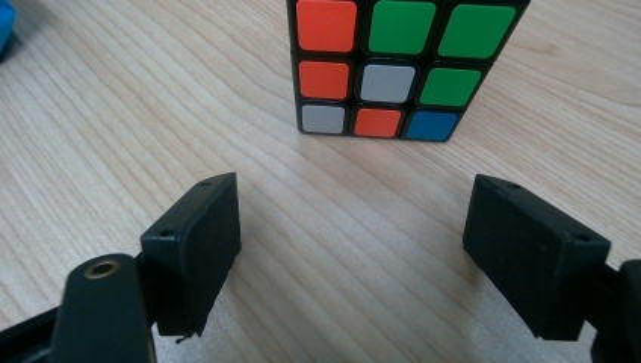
How far away does the puzzle cube at (404,68) sit from the point where this was shot (cm)? A rough figure will do.
Answer:
9 cm.
What's the straight distance from point (144,156) over to the puzzle cube at (404,68) (cm)? A rough figure will do.
Answer:
9 cm.
Which object has the greater depth, point (144,156) or point (452,309)?
Answer:
Point (144,156).
